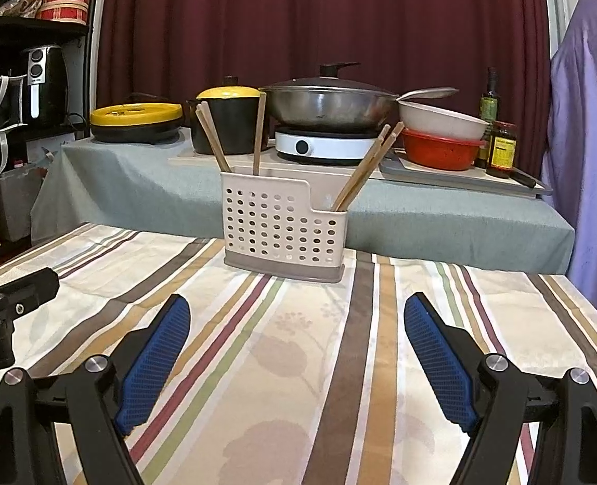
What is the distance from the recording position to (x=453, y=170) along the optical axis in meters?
0.639

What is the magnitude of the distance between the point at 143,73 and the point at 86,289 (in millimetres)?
1070

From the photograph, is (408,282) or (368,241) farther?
(368,241)

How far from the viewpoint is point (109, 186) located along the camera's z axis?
0.712m

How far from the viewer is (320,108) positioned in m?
0.587

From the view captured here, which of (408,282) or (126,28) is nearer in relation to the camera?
(408,282)

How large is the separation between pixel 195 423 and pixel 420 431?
186 millimetres

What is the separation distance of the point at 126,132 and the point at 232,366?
2.354 feet

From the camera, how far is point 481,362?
78 mm

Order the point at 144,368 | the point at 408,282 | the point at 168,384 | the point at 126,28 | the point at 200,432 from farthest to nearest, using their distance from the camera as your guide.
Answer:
the point at 126,28
the point at 408,282
the point at 168,384
the point at 200,432
the point at 144,368

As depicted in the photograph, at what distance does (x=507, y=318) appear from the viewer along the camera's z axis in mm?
357

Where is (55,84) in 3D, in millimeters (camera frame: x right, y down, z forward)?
(-859, -531, 779)

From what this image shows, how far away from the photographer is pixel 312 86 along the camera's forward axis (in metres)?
0.560

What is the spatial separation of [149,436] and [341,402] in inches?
6.54

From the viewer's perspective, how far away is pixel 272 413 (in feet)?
0.804

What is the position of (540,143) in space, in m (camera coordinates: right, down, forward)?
(0.734, -0.280, 0.728)

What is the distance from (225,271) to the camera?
47.4 cm

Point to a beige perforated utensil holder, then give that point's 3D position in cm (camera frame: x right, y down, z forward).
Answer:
[284,227], at (-1.9, -2.1, 43.8)

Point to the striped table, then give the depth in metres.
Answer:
[349, 372], 0.293 metres
